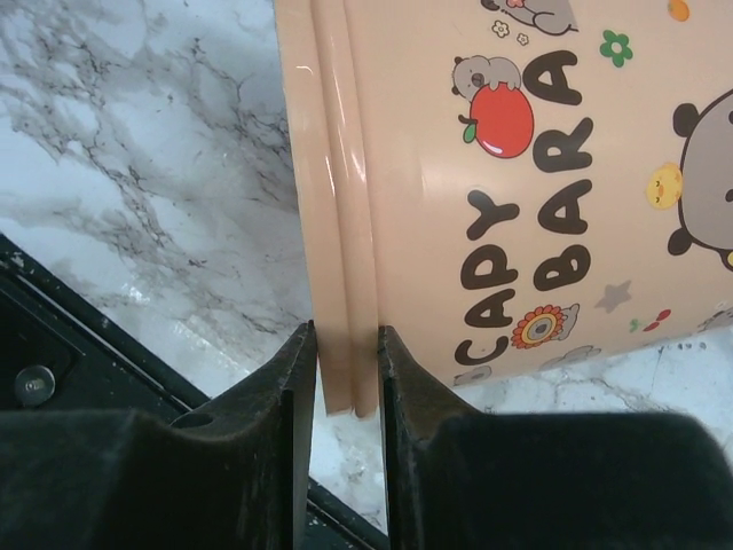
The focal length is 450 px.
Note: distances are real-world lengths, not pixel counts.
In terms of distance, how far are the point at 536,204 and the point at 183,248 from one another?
28.8 centimetres

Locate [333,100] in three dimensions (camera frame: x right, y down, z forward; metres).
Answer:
(-0.011, -0.054, 0.136)

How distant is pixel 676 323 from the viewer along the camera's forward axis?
0.662 ft

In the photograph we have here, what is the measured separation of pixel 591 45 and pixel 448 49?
5.4 cm

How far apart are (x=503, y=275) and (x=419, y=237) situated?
3.7cm

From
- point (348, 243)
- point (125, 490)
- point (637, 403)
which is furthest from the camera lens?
point (637, 403)

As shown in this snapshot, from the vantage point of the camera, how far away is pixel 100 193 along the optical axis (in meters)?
0.358

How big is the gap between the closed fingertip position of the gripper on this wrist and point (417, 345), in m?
0.028

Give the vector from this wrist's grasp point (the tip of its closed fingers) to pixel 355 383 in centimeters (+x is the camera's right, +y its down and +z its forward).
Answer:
(0.1, 1.6, 0.3)

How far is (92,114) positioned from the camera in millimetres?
362

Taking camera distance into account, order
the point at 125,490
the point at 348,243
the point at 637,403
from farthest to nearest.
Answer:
1. the point at 637,403
2. the point at 348,243
3. the point at 125,490

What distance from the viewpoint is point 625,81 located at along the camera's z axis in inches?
6.23

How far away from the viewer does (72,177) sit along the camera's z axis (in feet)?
1.174

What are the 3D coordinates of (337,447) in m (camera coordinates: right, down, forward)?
(-0.026, 0.132, 0.349)

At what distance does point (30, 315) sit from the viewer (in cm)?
34.9

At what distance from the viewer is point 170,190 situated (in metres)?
0.359

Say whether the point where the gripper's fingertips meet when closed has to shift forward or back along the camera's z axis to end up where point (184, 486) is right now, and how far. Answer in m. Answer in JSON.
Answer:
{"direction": "back", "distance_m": 0.099}

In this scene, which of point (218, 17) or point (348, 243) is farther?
point (218, 17)

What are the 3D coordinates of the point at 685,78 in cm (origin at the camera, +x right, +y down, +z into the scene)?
(11.6, -7.3, 16.3)

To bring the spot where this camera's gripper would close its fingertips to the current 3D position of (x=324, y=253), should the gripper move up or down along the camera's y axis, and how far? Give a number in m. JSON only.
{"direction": "up", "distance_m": 0.027}

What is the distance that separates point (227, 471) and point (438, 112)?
0.126m

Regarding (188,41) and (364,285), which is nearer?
(364,285)

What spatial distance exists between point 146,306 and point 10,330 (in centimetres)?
10.5

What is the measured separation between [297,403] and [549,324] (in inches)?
4.75

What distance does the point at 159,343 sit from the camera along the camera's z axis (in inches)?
13.83

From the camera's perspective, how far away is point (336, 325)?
144mm
